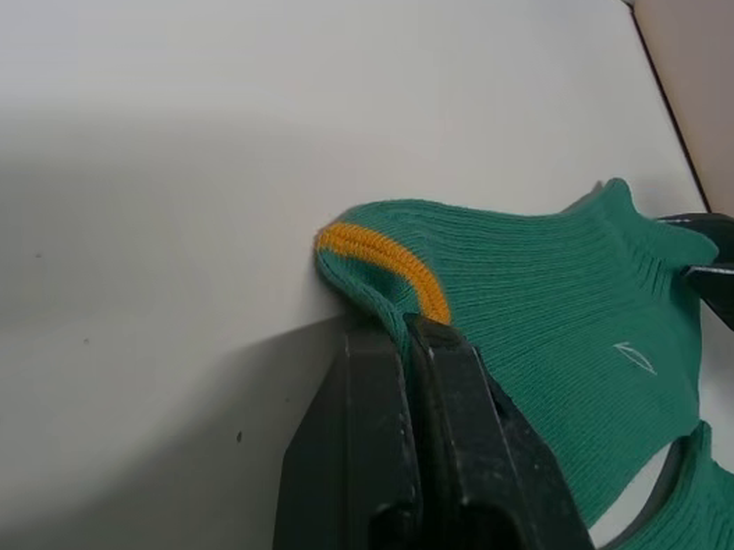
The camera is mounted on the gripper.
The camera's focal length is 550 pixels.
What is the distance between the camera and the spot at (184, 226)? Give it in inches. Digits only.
4
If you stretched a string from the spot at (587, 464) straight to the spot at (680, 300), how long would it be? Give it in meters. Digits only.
0.11
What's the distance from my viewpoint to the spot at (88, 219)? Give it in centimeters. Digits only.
8
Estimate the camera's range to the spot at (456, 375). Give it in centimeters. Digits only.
7
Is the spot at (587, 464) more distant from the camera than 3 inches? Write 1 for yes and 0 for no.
1
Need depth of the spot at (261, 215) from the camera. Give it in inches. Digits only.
4
